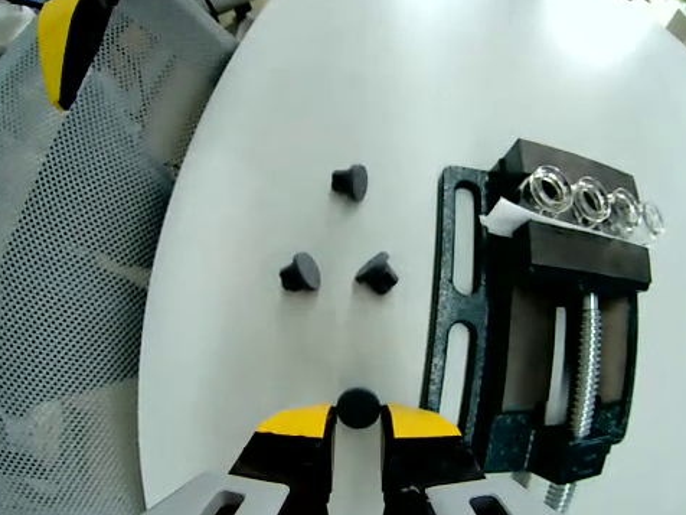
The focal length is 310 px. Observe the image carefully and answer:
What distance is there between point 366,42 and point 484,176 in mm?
145

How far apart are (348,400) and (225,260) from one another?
0.096 metres

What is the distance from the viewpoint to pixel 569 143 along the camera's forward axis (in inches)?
6.35

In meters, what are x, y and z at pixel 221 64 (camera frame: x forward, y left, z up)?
(0.216, 0.109, 0.171)

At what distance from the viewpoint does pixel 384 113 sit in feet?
0.573

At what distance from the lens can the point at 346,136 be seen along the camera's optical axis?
17.2 cm

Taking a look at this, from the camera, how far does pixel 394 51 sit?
19.2 cm

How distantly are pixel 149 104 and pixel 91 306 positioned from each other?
15.6 cm

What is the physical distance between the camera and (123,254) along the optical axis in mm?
175

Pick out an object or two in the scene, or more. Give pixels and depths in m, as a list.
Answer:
- vise [554, 326]: 0.111 m

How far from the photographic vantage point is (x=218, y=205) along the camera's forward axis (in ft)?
0.547

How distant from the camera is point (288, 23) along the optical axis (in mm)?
214

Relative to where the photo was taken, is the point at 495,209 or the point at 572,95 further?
the point at 572,95

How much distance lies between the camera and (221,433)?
0.436 feet

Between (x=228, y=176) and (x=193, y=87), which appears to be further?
(x=193, y=87)

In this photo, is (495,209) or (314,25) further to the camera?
(314,25)

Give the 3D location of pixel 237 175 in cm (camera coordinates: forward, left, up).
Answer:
(17.1, 6.4, 4.9)

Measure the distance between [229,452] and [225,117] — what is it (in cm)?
20.8
